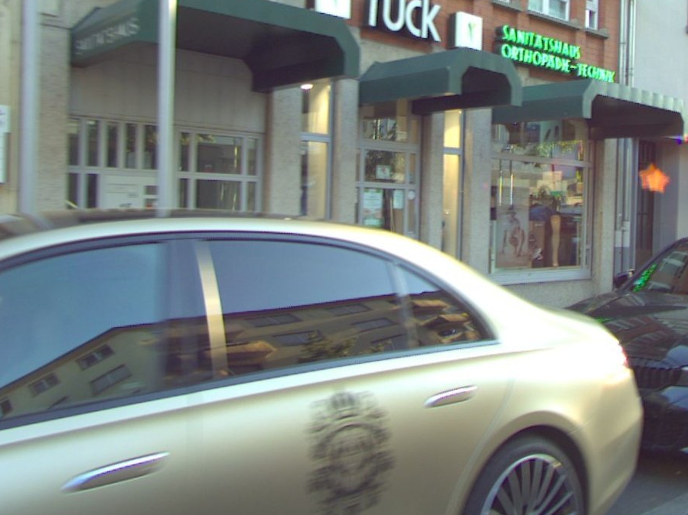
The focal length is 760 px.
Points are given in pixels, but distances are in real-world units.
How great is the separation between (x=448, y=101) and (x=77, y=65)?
158 inches

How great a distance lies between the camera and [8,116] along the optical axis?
5788 mm

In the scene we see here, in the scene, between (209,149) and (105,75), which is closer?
(105,75)

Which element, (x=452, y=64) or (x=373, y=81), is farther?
(x=373, y=81)

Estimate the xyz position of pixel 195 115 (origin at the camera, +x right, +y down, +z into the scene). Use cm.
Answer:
(-138, -127, 697)

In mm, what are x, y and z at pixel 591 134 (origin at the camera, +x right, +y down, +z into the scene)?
(3667, -1773, 11222)

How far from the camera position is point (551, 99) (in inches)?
349

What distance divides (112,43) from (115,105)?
503 mm

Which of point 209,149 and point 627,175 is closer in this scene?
point 209,149

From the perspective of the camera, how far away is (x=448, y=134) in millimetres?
9665

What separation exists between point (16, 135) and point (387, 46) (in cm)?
409

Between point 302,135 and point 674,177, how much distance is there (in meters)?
8.03

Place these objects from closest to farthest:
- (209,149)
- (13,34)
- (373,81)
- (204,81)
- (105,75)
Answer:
(13,34) → (105,75) → (204,81) → (373,81) → (209,149)

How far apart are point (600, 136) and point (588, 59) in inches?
45.8

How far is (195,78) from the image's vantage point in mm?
6920

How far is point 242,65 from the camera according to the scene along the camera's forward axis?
726 cm

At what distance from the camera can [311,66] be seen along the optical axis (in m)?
6.62

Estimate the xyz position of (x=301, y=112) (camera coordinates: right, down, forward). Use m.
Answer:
(-0.42, -1.41, 7.57)

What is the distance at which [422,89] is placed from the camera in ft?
24.1

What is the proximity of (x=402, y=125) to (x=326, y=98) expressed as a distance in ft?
4.60

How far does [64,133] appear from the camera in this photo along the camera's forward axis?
606 centimetres

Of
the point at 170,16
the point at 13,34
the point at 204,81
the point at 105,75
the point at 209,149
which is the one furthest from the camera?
the point at 209,149

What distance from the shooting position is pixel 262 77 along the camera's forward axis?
7.21 m
